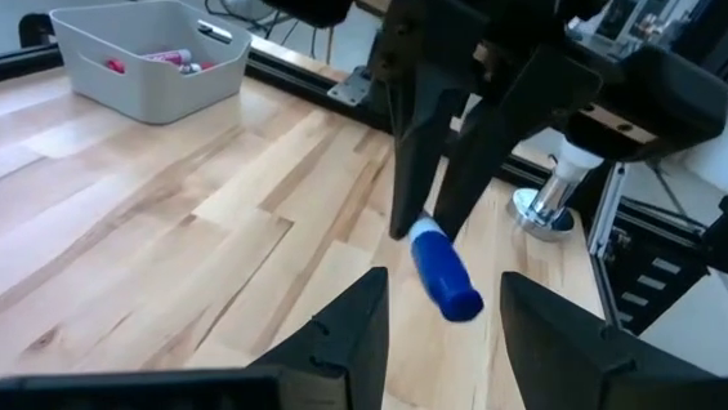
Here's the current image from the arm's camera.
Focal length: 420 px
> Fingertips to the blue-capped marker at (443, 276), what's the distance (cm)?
1.3 cm, roughly.
